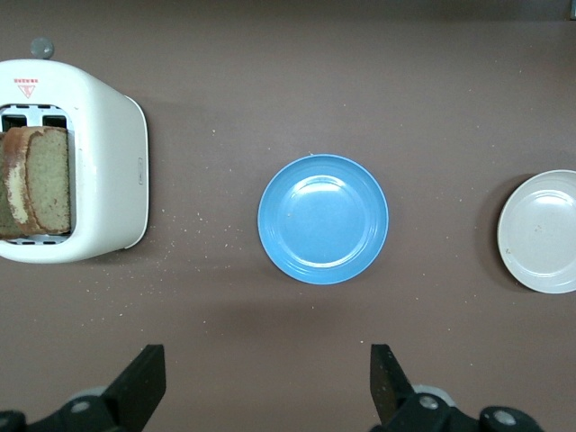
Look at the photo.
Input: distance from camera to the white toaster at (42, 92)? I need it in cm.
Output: 36.6
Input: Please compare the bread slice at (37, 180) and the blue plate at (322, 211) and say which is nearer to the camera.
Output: bread slice
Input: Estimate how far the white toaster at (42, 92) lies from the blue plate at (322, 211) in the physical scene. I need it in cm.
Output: 38.0
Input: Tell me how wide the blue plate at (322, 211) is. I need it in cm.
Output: 19.8
